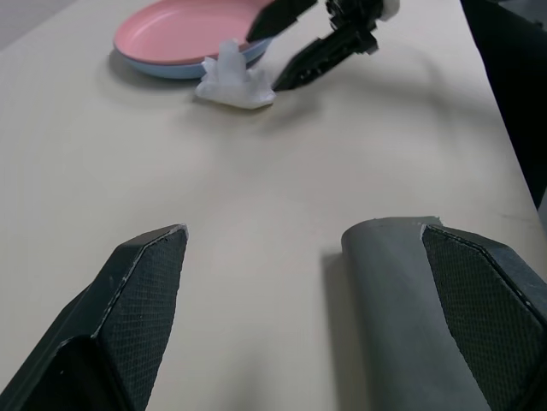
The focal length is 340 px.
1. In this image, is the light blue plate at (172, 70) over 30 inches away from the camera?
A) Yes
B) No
B)
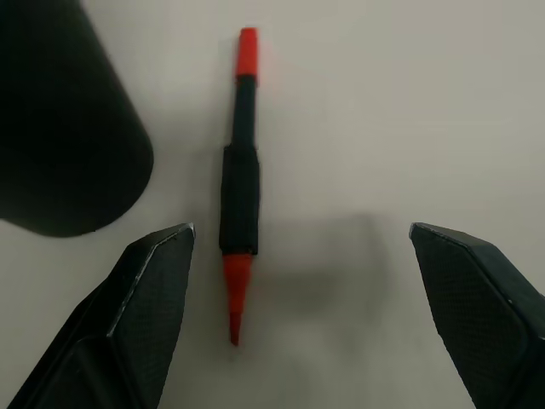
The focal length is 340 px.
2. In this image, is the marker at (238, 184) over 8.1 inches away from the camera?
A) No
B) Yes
A)
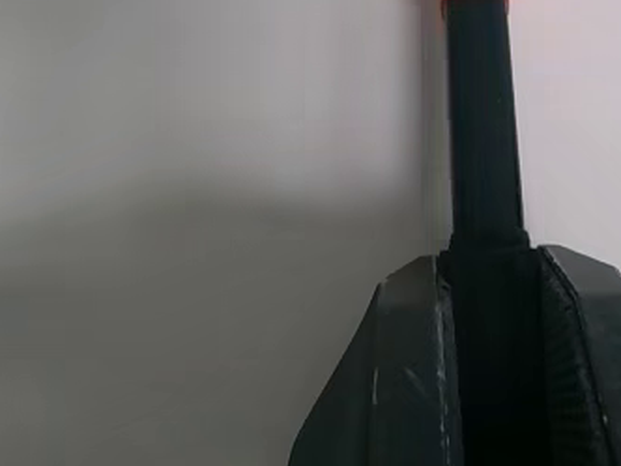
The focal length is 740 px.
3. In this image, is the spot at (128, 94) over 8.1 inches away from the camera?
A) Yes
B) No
B)
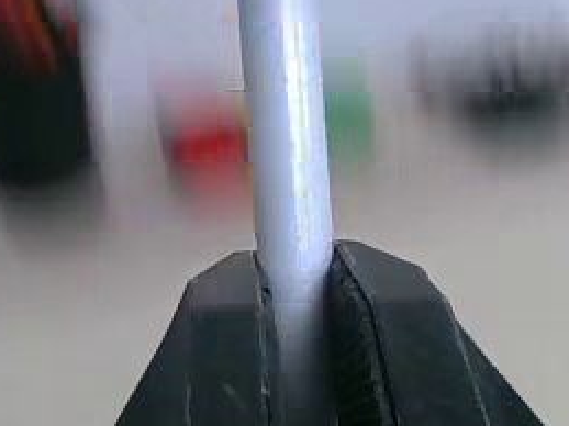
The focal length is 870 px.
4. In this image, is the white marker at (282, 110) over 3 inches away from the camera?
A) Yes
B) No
A)
